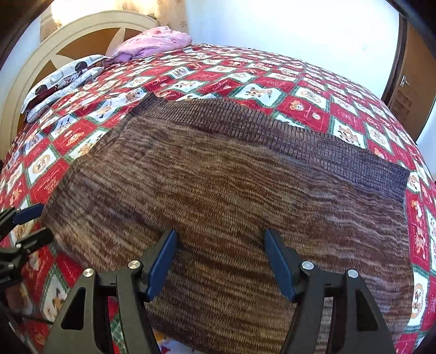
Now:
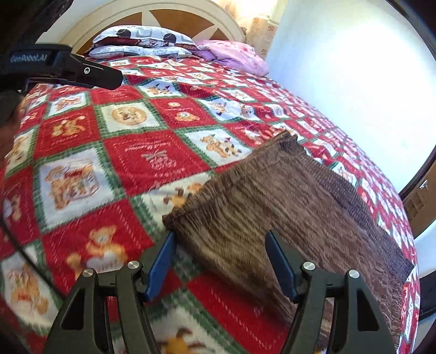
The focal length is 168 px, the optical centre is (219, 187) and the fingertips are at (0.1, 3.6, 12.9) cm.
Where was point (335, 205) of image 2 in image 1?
[196, 136]
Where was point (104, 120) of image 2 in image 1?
[29, 177]
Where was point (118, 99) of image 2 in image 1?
[37, 155]
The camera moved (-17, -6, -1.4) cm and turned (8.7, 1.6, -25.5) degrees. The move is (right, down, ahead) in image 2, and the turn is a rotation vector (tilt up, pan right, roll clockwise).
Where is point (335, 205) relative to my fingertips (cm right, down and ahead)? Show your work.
In image 1: (196, 136)
Lens distortion: too large to triangulate
Depth ≈ 19.3 cm
Right of the camera ≈ 16.3 cm
Down from the camera ≈ 2.5 cm
Offset = (right, down, depth) - fingertips = (16.3, 2.5, 19.3) - (0.1, 3.6, 12.9) = (16.2, -1.1, 6.4) cm
Would the fingertips close on that exact spot? no
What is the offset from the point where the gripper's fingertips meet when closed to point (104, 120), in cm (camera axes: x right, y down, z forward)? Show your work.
In image 1: (29, 177)
Lens distortion: too large to triangulate
Depth ≈ 16.9 cm
Right of the camera ≈ -15.2 cm
Down from the camera ≈ -8.8 cm
Offset = (right, down, depth) - fingertips = (-15.2, -8.8, 16.9) - (0.1, 3.6, 12.9) = (-15.3, -12.4, 4.0) cm
Would the fingertips close on that exact spot? no
